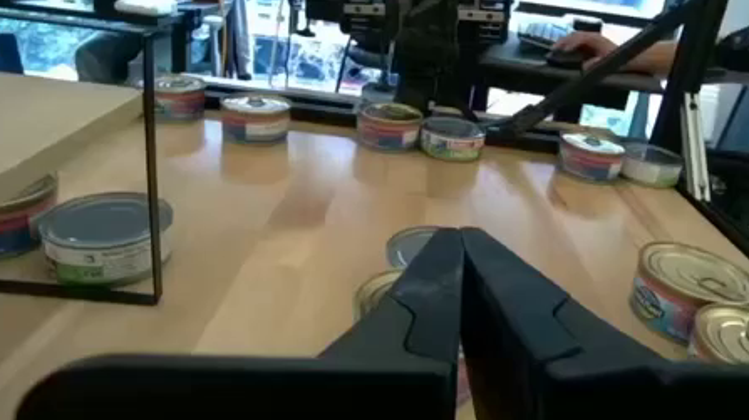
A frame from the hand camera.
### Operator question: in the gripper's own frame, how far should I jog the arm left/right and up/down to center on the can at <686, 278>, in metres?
0.192 m right, 0.165 m down

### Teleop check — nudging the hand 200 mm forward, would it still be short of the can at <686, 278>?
yes

